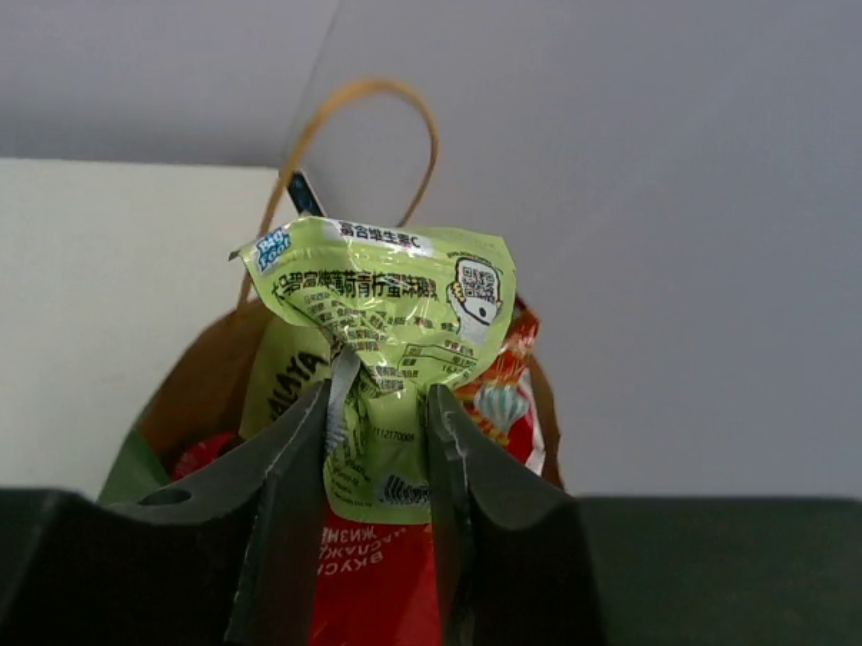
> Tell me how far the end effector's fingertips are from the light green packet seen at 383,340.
about 0.6 inches
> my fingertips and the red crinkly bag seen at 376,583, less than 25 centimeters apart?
yes
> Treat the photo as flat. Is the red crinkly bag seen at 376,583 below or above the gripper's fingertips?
below
